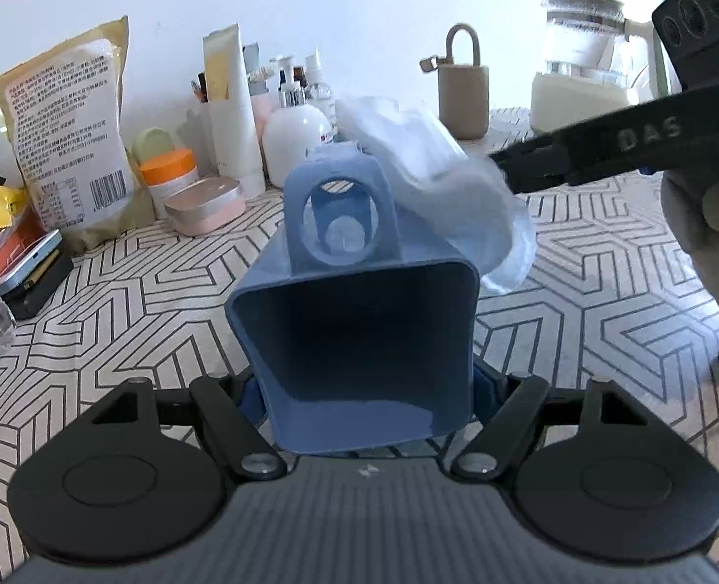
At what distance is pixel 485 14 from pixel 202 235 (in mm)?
637

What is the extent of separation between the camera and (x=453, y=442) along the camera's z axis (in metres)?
0.139

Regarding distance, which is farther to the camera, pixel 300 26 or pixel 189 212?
pixel 300 26

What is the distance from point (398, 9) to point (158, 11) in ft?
1.215

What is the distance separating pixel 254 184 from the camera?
358 millimetres

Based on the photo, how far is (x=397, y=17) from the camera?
1.546 feet

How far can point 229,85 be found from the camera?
292 millimetres

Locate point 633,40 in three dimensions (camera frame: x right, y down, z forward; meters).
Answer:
(0.357, -0.322, 0.291)

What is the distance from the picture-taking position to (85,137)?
259 mm

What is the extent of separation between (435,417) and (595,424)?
0.188 ft

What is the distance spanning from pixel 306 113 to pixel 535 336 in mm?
300

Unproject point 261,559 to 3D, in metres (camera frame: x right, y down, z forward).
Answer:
(-0.013, 0.036, 0.038)

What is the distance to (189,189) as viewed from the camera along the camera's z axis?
1.083 feet

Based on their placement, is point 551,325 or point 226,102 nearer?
point 551,325

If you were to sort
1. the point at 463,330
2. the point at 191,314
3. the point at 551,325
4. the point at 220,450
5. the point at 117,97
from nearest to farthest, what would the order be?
the point at 220,450
the point at 463,330
the point at 551,325
the point at 191,314
the point at 117,97

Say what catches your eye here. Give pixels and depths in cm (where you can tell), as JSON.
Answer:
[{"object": "patterned table", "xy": [584, 271], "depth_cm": 21.9}, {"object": "container", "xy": [357, 330]}, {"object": "wipe", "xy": [436, 183]}]

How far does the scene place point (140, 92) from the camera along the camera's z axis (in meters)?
0.361

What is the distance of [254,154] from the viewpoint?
343 mm
